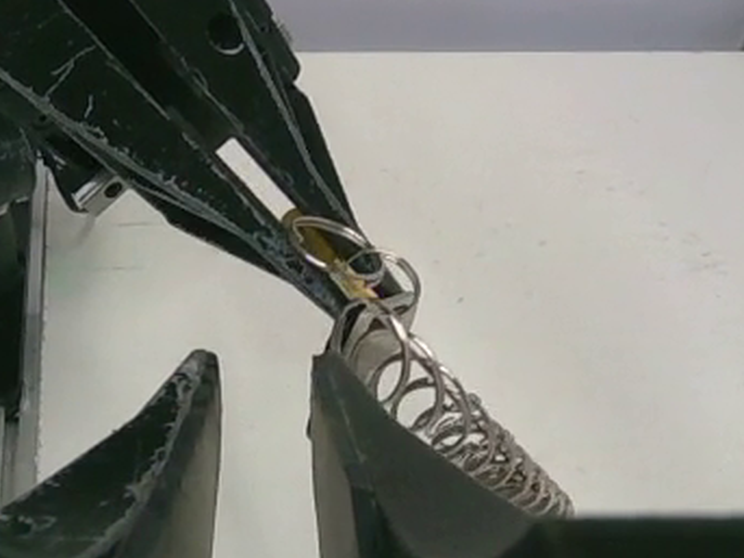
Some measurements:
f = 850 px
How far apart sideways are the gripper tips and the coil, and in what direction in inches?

Right: 1.1 inches.

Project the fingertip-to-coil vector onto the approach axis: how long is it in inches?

0.6 inches.

